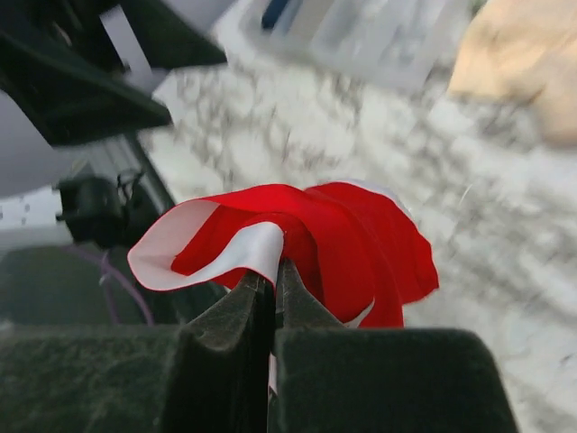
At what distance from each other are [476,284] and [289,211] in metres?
0.29

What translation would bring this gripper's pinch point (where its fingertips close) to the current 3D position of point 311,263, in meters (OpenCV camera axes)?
(0.015, 0.001, 0.012)

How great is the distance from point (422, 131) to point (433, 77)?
74 millimetres

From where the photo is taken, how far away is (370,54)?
1.593 feet

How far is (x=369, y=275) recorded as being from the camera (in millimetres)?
174

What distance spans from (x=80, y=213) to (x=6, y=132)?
0.33 meters

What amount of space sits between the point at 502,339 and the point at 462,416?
38.0cm

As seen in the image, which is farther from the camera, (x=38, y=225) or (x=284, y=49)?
(x=284, y=49)

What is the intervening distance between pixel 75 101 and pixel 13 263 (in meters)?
0.71

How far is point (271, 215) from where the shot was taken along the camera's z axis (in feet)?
0.50

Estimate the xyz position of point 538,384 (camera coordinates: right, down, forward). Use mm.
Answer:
(227, 152, 320)

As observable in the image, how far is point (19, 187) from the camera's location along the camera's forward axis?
0.70 m

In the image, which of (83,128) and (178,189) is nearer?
(83,128)

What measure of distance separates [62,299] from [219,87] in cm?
47.4

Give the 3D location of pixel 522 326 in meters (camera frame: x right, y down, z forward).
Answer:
(0.222, 0.103, 0.336)

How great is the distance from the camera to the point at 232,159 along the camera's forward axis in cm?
54.8

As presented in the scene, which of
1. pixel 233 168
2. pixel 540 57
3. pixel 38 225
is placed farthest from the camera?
pixel 233 168

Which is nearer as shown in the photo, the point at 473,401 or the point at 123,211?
the point at 473,401

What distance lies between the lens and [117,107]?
22.0cm

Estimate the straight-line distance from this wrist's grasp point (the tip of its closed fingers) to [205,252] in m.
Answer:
0.04

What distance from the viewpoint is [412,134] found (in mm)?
431

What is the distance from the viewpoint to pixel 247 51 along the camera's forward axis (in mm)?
591

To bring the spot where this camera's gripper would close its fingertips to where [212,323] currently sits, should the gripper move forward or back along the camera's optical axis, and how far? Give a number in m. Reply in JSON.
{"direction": "back", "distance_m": 0.071}

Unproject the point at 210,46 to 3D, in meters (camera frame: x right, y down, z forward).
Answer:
(-0.064, -0.137, 0.279)

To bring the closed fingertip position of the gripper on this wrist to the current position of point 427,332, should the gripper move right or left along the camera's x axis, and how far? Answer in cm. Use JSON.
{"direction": "right", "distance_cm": 1.9}

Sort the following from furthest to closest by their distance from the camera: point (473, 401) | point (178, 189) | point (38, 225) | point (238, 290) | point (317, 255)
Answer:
point (178, 189)
point (38, 225)
point (317, 255)
point (238, 290)
point (473, 401)

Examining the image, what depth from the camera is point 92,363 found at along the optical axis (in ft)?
0.10
